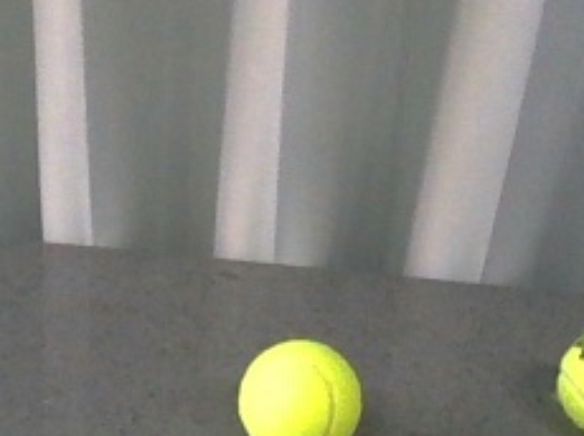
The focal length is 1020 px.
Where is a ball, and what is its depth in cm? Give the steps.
Location: (303, 389)
Edges: (239, 401), (361, 401)
Size in the image = 361 - 239 = 122 px
Physical size: about 6.5 cm
Distance from the camera = focal length * physical size / size in the image = 1020 * 6.5 / 122 = 54.3 cm
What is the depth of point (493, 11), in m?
0.65
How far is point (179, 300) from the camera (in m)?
0.71
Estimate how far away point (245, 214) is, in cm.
74.4
